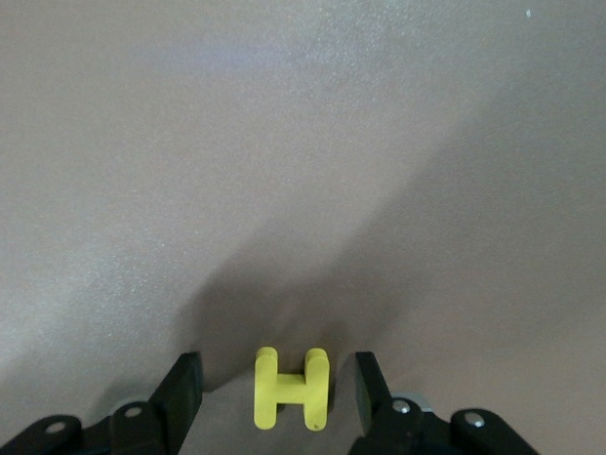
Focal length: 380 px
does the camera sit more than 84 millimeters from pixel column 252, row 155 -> yes
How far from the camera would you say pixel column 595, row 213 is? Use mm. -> 151 millimeters
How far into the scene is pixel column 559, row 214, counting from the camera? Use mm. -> 151 millimeters
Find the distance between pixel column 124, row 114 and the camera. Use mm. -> 144 millimeters
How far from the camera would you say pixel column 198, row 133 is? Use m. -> 0.145 meters
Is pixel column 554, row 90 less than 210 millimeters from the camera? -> yes
